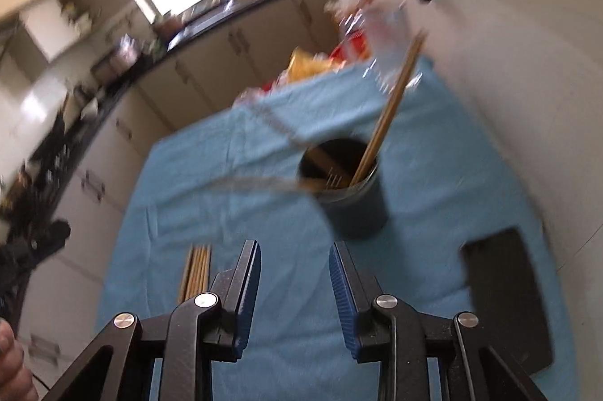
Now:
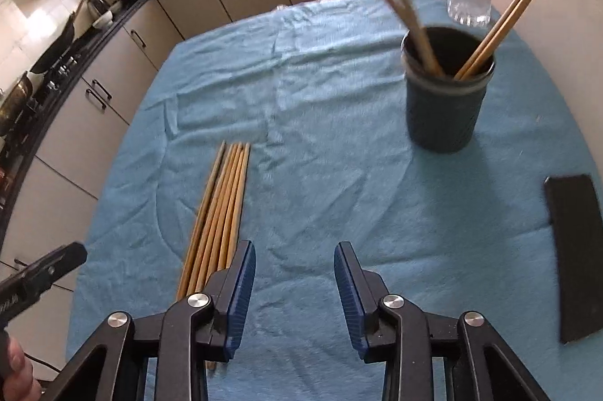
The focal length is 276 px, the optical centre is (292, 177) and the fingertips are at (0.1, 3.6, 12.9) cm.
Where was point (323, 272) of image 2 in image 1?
[265, 347]
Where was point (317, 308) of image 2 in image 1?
[263, 373]
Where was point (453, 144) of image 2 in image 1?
[369, 231]
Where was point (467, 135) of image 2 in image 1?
[380, 220]
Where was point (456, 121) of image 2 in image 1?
[364, 214]
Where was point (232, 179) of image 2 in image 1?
[199, 274]
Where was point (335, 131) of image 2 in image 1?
[273, 230]
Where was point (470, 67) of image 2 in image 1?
[359, 174]
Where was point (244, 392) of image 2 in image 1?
out of view
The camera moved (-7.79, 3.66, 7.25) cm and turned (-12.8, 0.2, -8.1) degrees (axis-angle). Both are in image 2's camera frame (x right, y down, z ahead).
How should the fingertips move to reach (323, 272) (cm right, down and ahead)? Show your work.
Same point in image 1: (265, 347)
Lens distortion: too large to triangulate
Depth by eye: about 22.4 cm
Right of the camera: about 2.6 cm
Down from the camera: about 8.1 cm
From the fingertips = (right, down, depth) - fingertips = (2.6, 8.1, 22.4) - (0.1, 3.6, 12.9) = (2.5, 4.5, 9.5) cm
Between the fingers? no
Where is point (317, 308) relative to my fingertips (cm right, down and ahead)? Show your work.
Same point in image 1: (263, 373)
Lens distortion: too large to triangulate
Depth by eye: about 20.9 cm
Right of the camera: about 2.1 cm
Down from the camera: about 10.9 cm
From the fingertips = (right, down, depth) - fingertips = (2.1, 10.9, 20.9) - (0.1, 3.6, 12.9) = (2.0, 7.3, 8.0) cm
Between the fingers? no
